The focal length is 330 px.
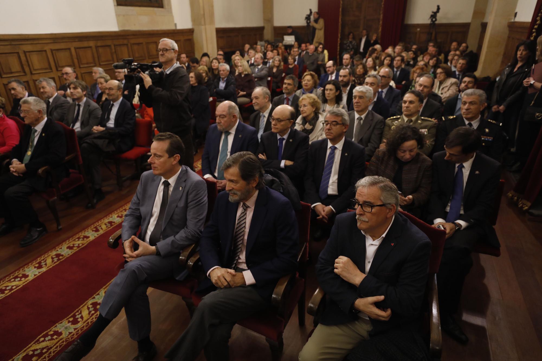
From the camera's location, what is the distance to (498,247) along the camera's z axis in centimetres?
244

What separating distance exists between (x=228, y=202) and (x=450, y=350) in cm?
177

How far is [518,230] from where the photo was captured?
3.41 metres

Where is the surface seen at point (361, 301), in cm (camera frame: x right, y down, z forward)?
(47, 62, 167)

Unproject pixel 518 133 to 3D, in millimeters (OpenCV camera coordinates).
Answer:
(3385, -646, 4461)

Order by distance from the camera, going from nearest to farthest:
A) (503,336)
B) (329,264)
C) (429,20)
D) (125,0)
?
(329,264), (503,336), (125,0), (429,20)

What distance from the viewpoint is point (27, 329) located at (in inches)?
95.3

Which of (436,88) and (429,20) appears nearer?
(436,88)

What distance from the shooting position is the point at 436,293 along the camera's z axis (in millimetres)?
1811

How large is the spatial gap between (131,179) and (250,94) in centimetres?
359

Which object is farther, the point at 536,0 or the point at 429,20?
the point at 429,20

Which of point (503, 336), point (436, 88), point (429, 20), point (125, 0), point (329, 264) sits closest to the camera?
point (329, 264)

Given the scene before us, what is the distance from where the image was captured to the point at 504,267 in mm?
2895

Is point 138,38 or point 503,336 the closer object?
point 503,336

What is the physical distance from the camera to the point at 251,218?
206cm

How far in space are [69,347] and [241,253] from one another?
115 centimetres

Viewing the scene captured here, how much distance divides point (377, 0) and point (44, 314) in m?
13.8

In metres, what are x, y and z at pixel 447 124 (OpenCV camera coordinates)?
(1.82, -0.58, 3.36)

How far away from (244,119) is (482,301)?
626 centimetres

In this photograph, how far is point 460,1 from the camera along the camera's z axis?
432 inches

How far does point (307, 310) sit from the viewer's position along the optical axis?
1.69m

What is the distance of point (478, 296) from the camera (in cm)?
259

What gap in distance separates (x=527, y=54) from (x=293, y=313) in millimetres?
4781
